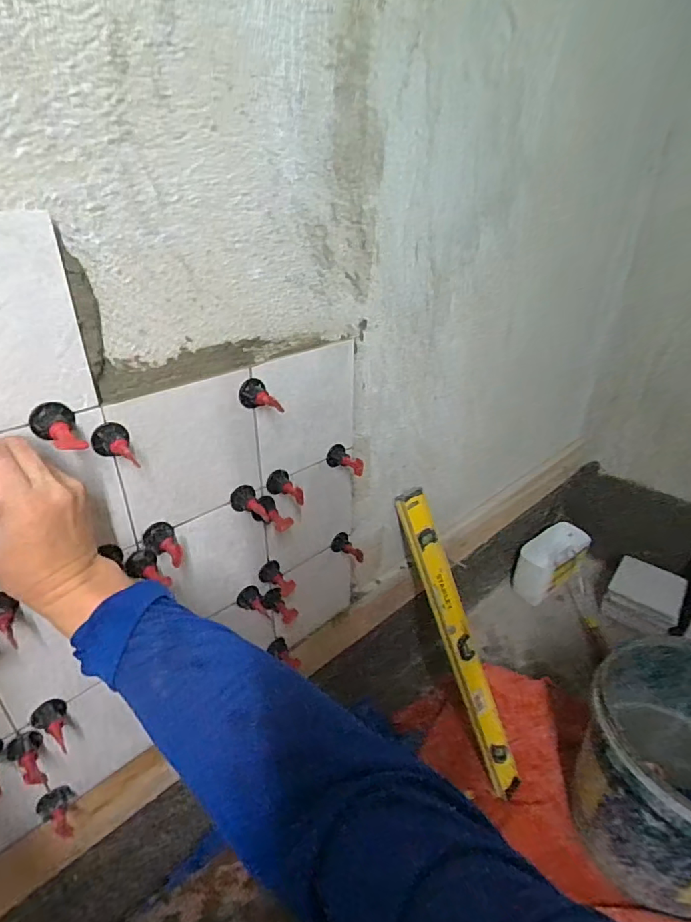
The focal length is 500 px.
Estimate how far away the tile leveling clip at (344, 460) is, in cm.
64.1
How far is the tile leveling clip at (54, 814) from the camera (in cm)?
53.3
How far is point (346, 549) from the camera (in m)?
0.715
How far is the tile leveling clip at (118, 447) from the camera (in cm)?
42.0
